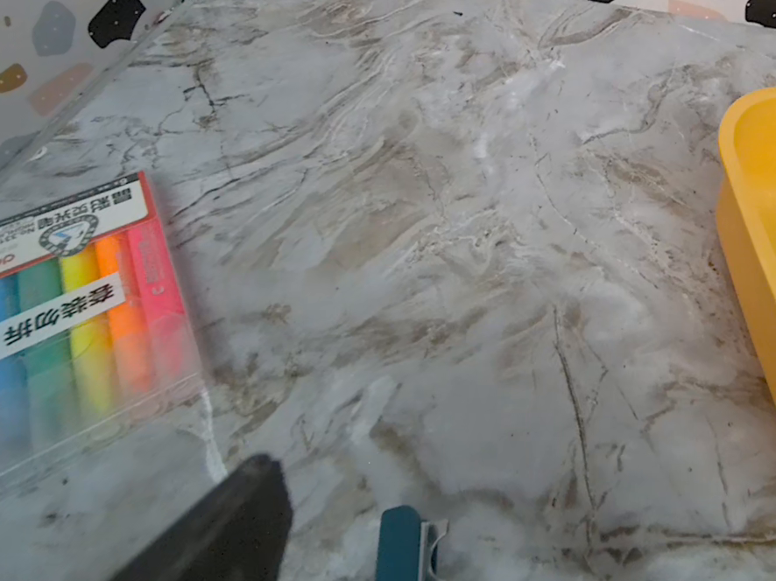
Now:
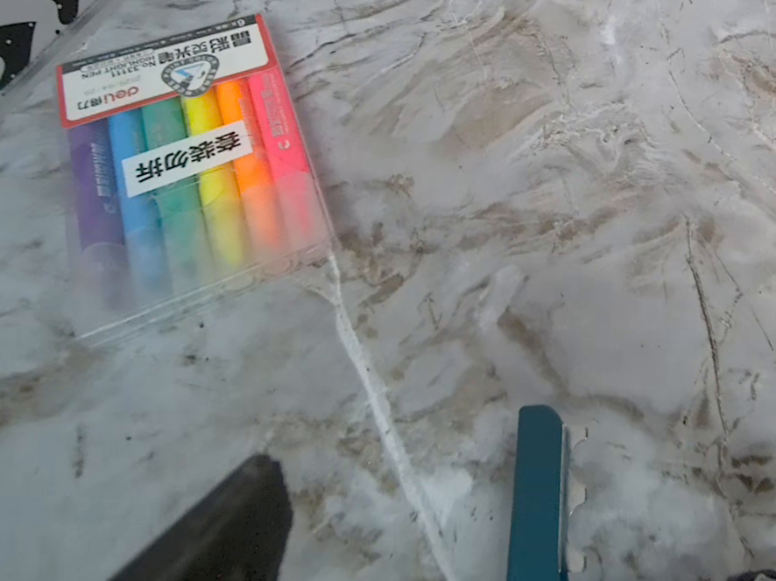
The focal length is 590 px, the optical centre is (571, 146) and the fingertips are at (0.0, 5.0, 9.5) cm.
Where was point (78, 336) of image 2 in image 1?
out of view
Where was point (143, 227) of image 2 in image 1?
[7, 389]
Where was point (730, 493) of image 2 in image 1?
[599, 568]
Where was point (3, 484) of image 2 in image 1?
out of view
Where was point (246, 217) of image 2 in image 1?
[116, 364]
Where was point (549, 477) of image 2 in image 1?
[407, 576]
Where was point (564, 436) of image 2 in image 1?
[425, 534]
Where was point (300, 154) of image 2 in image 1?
[175, 296]
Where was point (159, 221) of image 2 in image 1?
[25, 381]
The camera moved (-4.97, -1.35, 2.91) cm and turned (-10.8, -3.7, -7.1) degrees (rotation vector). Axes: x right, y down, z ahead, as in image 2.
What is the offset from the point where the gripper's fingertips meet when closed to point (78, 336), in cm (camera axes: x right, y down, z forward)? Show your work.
Match in image 1: out of view, so can't triangulate
Depth ≈ 21.7 cm
Right of the camera ≈ -18.1 cm
Down from the camera ≈ 6.5 cm
Offset = (right, down, depth) - fingertips = (-18.1, 6.5, 21.7) - (0.0, 5.0, 9.5) = (-18.1, 1.5, 12.2) cm
Between the fingers? no
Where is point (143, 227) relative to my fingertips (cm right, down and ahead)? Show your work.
Match in image 1: (7, 389)
Lens distortion: small
Without the rotation = (7, 389) rotated by (10.8, 3.7, 7.1) degrees = (82, 197)
Shift in x = 82 - 143 = -61 px
Pixels from centre = 82 - 571 = -489 px
Depth = (focal length × move right - pixels from centre × move ahead) / shift = (590 × (-4.97) - (-489) × 2.91) / (-61) = (-2932.3 - (-1422.99)) / (-61) = -1509.31 / (-61) = 24.7 cm
Right of the camera ≈ -17.9 cm
Down from the camera ≈ 3.2 cm
Offset = (right, down, depth) - fingertips = (-17.9, 3.2, 24.7) - (0.0, 5.0, 9.5) = (-17.9, -1.8, 15.2) cm
Between the fingers? no
